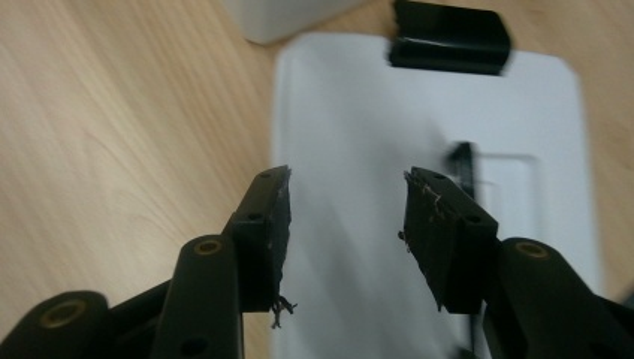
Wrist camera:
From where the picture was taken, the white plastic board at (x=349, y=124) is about 6.2 inches away.
